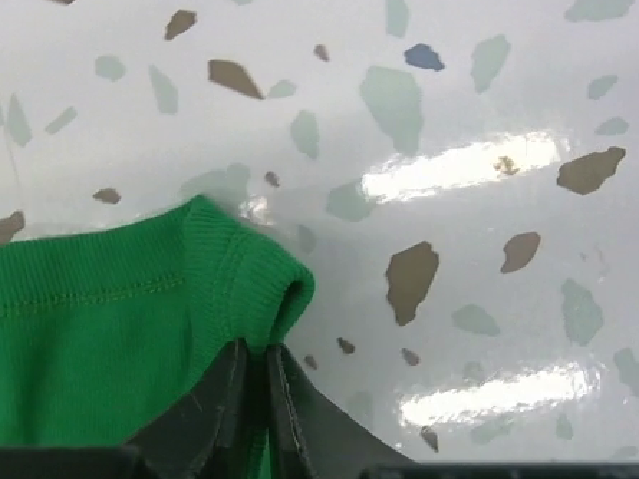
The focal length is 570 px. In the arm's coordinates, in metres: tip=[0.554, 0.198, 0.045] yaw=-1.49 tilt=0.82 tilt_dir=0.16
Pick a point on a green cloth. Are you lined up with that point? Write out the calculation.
Green cloth: pixel (92, 330)
Where the gripper would land, going straight down: (256, 356)
Gap right in the image ≈ -0.052 m
Gap up in the image ≈ 0.003 m
Image right, in the arm's axes = (cos(yaw), sin(yaw)) = (cos(-1.49), sin(-1.49)) = (0.081, -0.997)
Image up, in the arm's axes = (-sin(yaw), cos(yaw)) = (0.997, 0.081)
Move = gap right × image right + gap up × image up = -0.052 × (0.081, -0.997) + 0.003 × (0.997, 0.081) = (-0.001, 0.052) m
Goal = tip + move = (0.554, 0.198) + (-0.001, 0.052) = (0.553, 0.250) m
Distance to move = √((-0.001)² + 0.052²) = 0.052 m
Lined up (within 0.02 m)? 0.052 ≥ 0.02, so no
